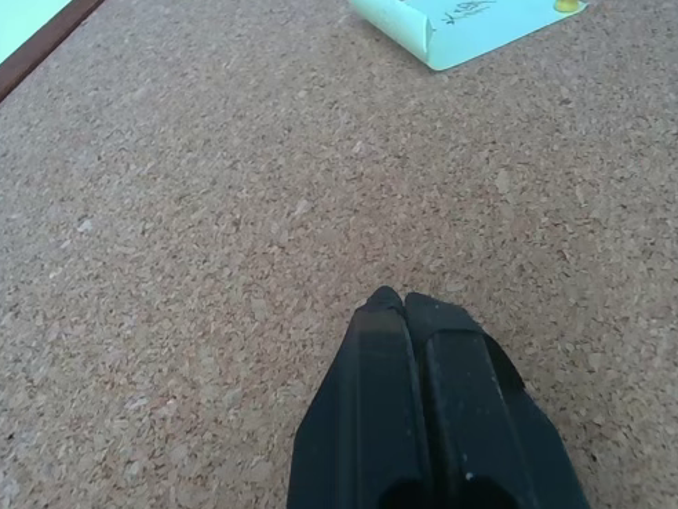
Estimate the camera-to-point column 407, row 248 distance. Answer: Seen from the camera, point column 407, row 248 lies at a depth of 11.9 cm.
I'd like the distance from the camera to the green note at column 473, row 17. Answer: The depth of the green note at column 473, row 17 is 18.1 cm.
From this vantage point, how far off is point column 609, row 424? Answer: The camera sees point column 609, row 424 at a depth of 8.6 cm.
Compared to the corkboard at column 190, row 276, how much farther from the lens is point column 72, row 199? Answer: Relative to the camera, point column 72, row 199 is deeper than the corkboard at column 190, row 276 by 3.1 cm.
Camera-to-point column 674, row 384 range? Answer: Point column 674, row 384 is at a depth of 8.8 cm.
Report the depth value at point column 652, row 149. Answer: Relative to the camera, point column 652, row 149 sits at a depth of 12.4 cm.
